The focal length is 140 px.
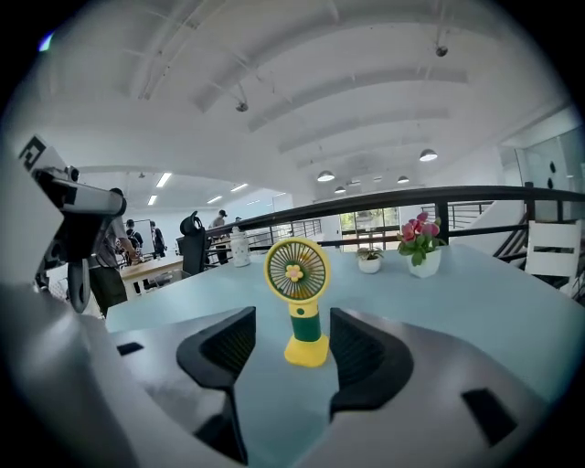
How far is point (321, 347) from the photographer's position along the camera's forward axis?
0.149 m

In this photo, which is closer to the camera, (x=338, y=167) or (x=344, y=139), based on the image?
(x=344, y=139)

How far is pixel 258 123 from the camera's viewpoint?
9.053 feet

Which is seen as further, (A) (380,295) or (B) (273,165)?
(B) (273,165)

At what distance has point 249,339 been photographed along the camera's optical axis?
8.1cm

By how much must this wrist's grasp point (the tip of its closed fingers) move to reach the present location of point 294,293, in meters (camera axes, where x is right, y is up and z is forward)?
(0.010, -0.010, 0.044)

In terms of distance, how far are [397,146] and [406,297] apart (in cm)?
571.9

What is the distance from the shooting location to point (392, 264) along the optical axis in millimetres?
379

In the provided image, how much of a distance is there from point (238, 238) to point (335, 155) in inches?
196.08

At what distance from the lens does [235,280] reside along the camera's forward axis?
0.478m

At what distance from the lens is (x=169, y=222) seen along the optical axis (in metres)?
4.198

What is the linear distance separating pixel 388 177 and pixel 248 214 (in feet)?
19.769

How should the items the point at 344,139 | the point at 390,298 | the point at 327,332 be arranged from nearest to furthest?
the point at 327,332 → the point at 390,298 → the point at 344,139

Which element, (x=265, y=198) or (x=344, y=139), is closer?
(x=344, y=139)

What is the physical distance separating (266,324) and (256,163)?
154.26 inches

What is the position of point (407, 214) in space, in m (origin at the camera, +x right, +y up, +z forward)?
(4.914, 1.048, 4.868)

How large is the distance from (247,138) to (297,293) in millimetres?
4071

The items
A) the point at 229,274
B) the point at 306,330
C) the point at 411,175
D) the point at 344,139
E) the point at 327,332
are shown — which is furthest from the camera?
the point at 411,175

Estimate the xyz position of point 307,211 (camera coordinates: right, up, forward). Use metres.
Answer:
(0.088, 0.157, 0.785)

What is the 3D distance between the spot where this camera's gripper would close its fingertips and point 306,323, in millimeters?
70

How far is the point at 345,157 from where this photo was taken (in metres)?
4.486

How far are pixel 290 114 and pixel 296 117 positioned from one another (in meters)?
0.194

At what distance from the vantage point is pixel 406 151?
3.603 m

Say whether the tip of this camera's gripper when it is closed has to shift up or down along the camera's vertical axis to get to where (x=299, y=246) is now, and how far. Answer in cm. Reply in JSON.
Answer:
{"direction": "up", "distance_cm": 4.5}

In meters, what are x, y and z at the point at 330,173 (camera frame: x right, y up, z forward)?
(1.070, 1.842, 3.588)

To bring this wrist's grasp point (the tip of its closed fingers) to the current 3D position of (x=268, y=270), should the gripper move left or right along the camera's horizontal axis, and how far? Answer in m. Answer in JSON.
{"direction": "left", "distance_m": 0.021}

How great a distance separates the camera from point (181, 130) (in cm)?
164.8
